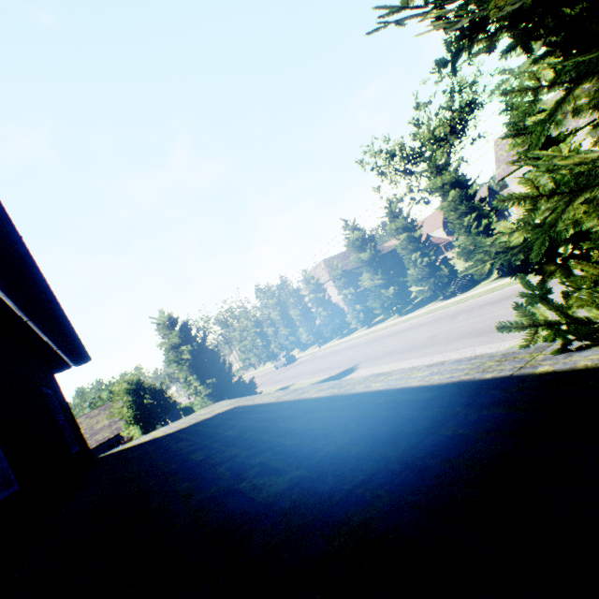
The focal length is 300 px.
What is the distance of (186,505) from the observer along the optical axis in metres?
2.35

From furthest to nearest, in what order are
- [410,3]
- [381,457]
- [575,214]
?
[410,3]
[575,214]
[381,457]

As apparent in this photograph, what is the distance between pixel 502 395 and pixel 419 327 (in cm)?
2141

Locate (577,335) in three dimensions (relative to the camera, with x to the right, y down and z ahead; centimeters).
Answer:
(255, 33, 274)

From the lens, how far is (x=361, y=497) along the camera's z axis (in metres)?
1.59

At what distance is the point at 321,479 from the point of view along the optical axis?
1.96m

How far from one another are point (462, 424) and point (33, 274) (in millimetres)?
5264

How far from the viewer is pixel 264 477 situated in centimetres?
237

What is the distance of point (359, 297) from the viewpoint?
121 feet

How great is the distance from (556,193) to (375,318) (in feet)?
125

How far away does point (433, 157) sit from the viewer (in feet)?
79.6

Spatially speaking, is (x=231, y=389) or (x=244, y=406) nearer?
(x=244, y=406)

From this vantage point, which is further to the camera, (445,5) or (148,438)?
(148,438)

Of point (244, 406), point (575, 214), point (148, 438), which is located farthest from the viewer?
point (148, 438)

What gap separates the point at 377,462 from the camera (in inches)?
75.7

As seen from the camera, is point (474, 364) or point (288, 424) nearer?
point (474, 364)

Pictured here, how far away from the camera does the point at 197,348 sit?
20.7 metres

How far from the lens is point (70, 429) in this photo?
747 centimetres

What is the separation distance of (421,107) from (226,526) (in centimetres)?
4399

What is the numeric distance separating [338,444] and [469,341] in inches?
543

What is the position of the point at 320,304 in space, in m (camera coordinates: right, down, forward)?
(2.90, 0.71, 41.19)

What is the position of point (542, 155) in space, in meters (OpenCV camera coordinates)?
(3.58, -2.12, 4.41)

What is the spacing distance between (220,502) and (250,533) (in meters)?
0.69
